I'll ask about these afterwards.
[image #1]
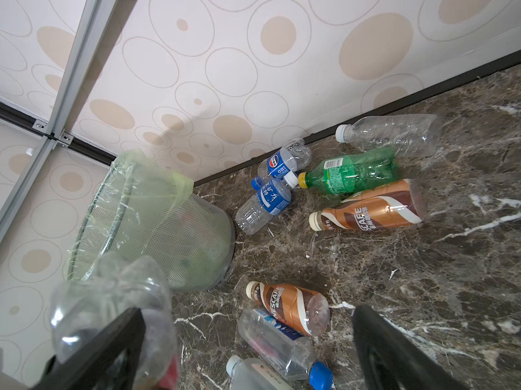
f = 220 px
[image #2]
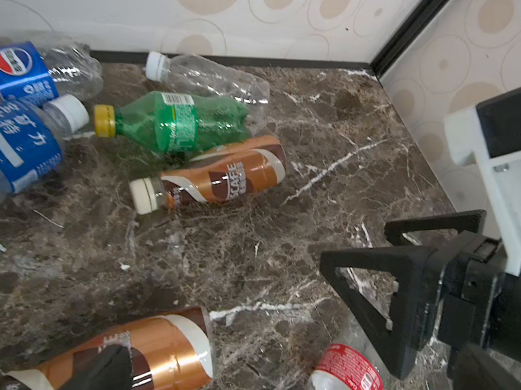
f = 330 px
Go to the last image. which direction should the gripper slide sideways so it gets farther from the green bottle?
Right.
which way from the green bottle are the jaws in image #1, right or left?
Left.
